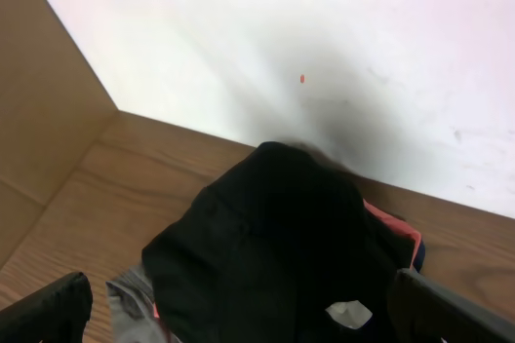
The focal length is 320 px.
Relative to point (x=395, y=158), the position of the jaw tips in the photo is lower.
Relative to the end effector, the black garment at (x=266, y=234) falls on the right.
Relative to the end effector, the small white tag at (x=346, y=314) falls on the right.
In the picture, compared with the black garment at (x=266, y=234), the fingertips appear lower.
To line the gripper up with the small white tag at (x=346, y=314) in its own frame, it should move 4 in to the right and 6 in down.
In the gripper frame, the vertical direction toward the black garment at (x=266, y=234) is down.
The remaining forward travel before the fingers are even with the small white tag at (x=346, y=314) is 5 in.
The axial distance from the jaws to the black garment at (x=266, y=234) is 7 in.
